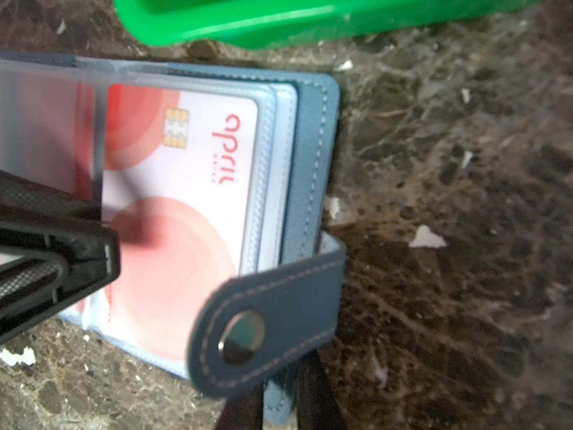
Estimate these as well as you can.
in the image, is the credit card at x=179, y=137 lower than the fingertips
no
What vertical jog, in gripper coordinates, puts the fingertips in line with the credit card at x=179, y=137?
up: 58 millimeters
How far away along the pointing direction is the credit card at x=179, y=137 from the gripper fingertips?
30 millimeters
